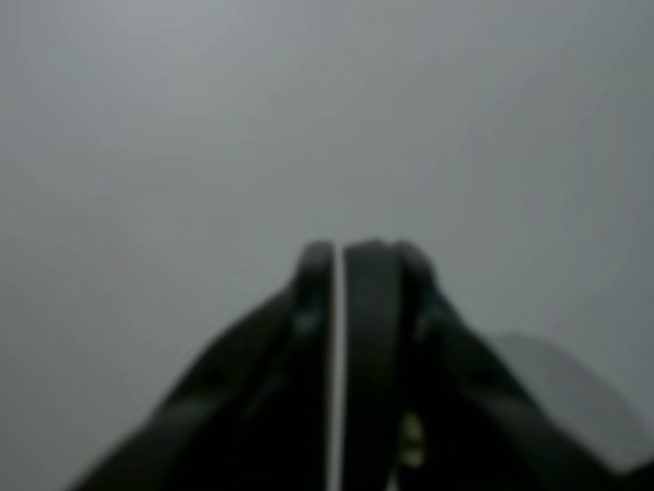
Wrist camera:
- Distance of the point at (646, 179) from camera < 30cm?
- Yes
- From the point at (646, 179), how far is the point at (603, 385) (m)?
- Approximately 0.054m
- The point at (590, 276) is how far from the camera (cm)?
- Approximately 16.1cm
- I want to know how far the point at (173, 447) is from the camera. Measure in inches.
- Approximately 2.8in
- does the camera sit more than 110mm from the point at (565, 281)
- Yes
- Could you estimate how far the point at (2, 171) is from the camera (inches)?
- Approximately 6.3in
